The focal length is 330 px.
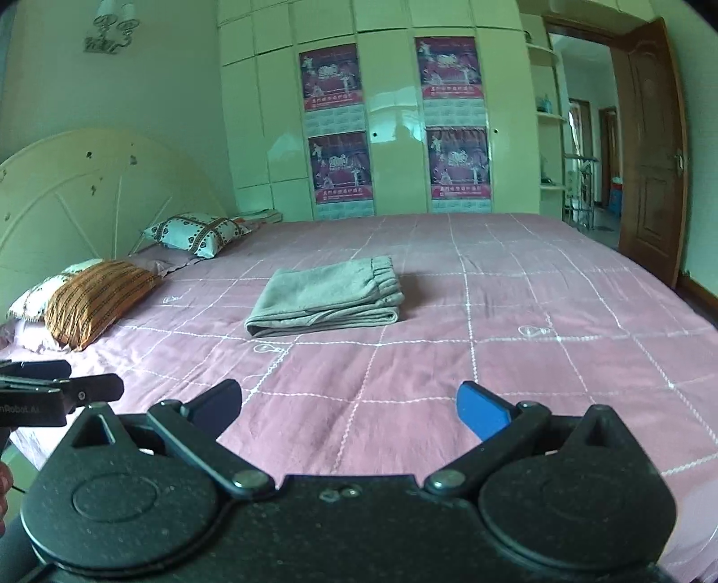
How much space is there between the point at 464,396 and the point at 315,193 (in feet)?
6.894

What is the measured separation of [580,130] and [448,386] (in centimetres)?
595.1

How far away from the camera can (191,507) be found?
0.045 m

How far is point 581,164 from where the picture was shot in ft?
10.507

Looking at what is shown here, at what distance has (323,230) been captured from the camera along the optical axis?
1345mm

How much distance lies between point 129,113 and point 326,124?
1177 mm

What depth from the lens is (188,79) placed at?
4.931 feet

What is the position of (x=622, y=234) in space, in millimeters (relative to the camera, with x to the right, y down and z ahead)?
(2360, -644, 2185)

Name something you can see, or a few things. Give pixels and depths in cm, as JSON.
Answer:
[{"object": "headboard", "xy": [89, 197], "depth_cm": 99.9}]

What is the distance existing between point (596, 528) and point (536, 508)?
1.3cm

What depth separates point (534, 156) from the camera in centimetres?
168.1

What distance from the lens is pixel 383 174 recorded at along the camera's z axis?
1930mm

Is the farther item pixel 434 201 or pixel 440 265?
pixel 434 201

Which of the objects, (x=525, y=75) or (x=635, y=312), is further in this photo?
(x=525, y=75)

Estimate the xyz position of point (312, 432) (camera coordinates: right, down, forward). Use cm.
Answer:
(-4.5, 13.6, 34.4)

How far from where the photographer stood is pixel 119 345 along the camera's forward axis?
607mm

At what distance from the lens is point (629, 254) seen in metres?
2.085

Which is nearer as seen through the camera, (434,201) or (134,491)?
(134,491)
